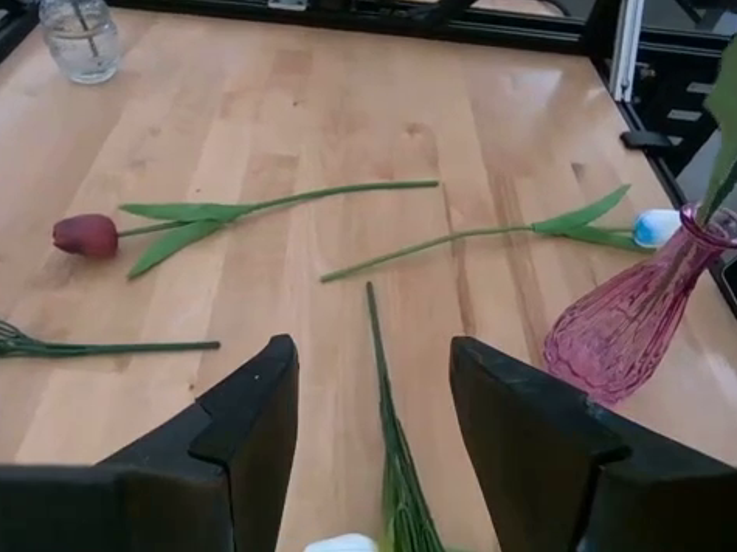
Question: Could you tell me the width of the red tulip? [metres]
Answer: 0.031 meters

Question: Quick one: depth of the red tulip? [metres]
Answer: 0.371 meters

